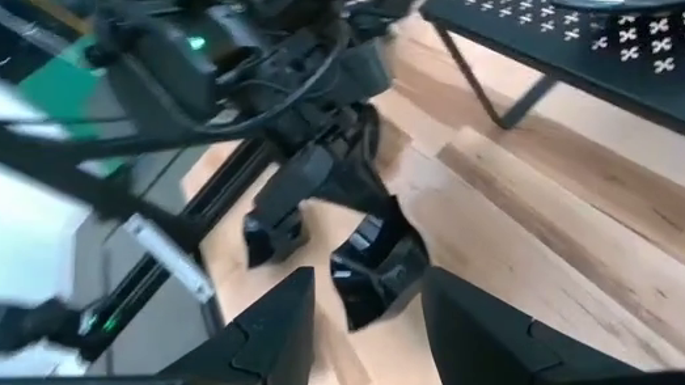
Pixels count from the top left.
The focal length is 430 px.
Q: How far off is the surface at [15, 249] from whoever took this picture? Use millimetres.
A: I'd say 2847 mm.
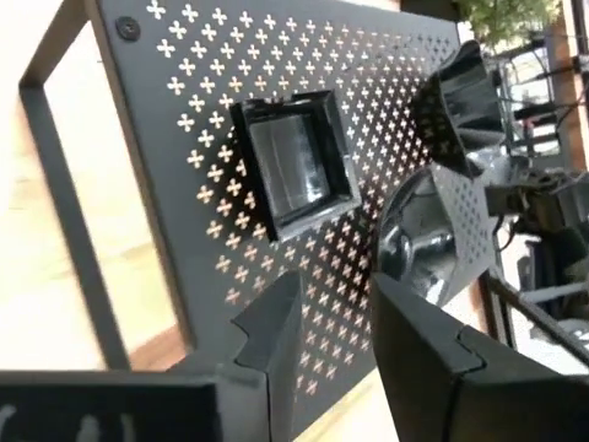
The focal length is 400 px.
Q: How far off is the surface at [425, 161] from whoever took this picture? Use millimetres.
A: I'd say 310 mm.
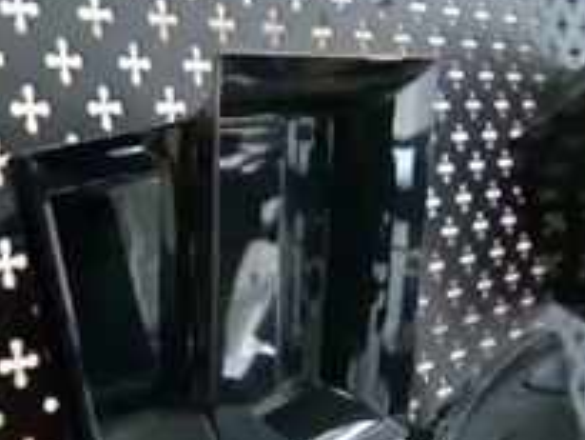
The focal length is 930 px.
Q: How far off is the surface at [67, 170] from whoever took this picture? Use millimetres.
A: I'd say 136 mm.
